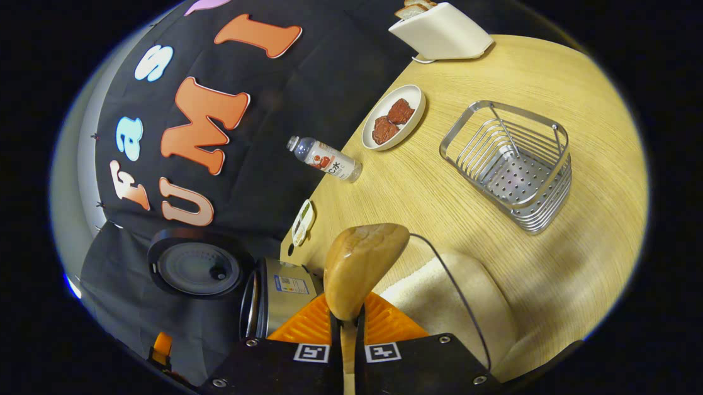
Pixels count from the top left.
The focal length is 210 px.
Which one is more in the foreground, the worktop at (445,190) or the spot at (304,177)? worktop at (445,190)
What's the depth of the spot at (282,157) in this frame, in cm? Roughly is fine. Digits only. 69
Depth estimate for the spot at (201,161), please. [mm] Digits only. 599
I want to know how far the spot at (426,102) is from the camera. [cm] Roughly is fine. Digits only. 37
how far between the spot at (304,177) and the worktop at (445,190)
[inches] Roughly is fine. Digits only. 23
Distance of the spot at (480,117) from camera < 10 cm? No
